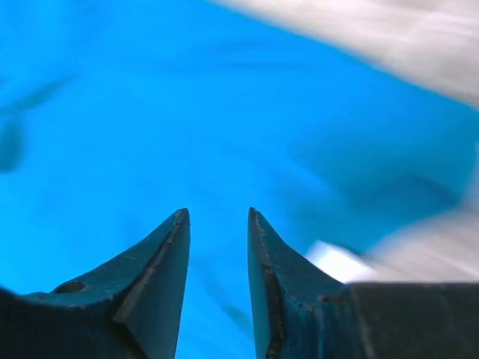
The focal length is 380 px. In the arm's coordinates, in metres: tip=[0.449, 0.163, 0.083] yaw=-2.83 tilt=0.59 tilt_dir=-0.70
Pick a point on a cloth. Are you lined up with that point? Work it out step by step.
Cloth: pixel (95, 100)
Going straight down, the gripper lands at: (260, 165)
Offset right in the picture ~ -0.102 m
Offset up in the picture ~ 0.029 m
Picture right, in the arm's axes = (cos(yaw), sin(yaw)) = (cos(-2.83), sin(-2.83)) = (-0.952, -0.307)
Picture up, in the arm's axes = (-sin(yaw), cos(yaw)) = (0.307, -0.952)
Move = offset right * picture right + offset up * picture up = -0.102 * (-0.952, -0.307) + 0.029 * (0.307, -0.952) = (0.106, 0.004) m
New position = tip + move = (0.449, 0.163) + (0.106, 0.004) = (0.555, 0.167) m
Length of the move = sqrt(0.106**2 + 0.004**2) = 0.106 m
Lined up (within 0.02 m)? 0.106 >= 0.02, so no
